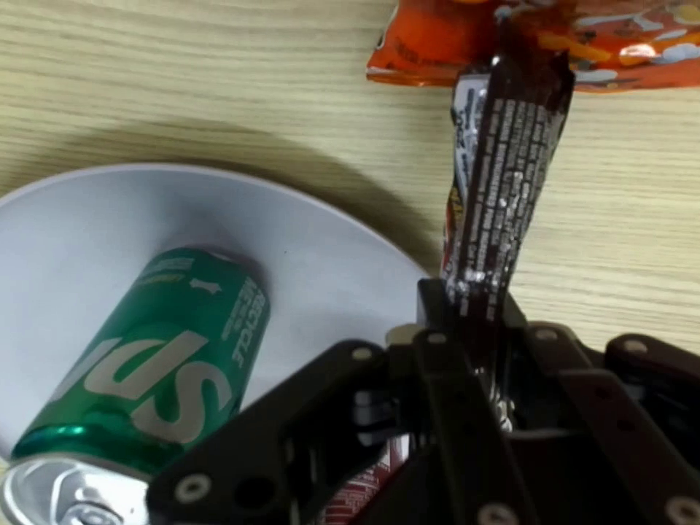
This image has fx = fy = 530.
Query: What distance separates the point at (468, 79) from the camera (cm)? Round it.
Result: 13 cm
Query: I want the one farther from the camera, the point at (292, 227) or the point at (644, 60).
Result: the point at (292, 227)
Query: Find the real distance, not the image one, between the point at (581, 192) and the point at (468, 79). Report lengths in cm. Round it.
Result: 9 cm
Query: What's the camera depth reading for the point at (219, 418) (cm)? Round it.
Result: 17 cm
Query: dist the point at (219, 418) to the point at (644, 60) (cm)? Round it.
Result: 16 cm
